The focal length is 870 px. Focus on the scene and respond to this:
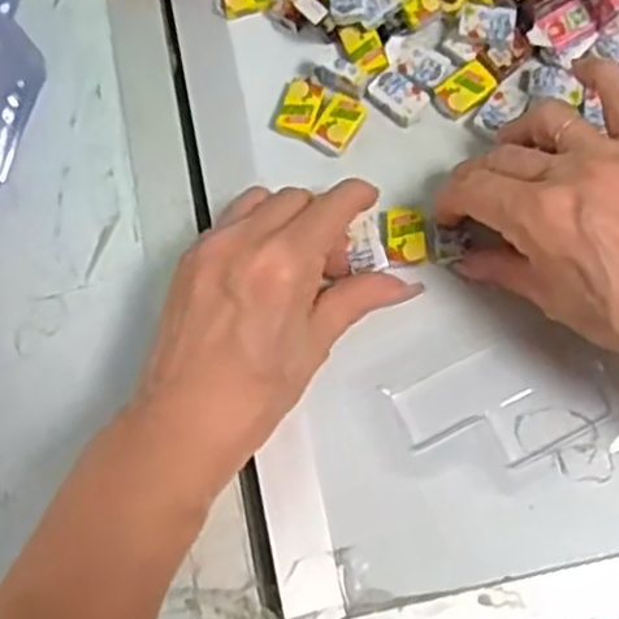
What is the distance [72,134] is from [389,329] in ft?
0.585

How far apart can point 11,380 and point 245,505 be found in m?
0.119

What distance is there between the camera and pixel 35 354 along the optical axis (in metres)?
0.402

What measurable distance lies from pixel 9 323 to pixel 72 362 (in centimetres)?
3.5

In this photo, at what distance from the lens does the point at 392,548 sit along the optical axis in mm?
366

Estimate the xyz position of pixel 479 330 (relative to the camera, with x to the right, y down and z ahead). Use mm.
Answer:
(75, 9, 376)

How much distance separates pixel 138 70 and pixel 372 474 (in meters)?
0.221

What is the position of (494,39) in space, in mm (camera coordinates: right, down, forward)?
(86, -125, 392)

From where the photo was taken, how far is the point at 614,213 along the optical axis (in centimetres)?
30.3

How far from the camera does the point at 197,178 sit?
0.410m

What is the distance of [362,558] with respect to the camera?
0.367 m

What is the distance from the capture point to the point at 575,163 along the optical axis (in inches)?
12.40

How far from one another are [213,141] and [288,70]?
49mm

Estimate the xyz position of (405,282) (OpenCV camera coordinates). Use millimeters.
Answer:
(42, -12, 373)

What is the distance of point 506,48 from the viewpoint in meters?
0.394

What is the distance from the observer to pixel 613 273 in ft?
0.974

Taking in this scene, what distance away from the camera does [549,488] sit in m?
0.362

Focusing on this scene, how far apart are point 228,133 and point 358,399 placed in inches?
5.50
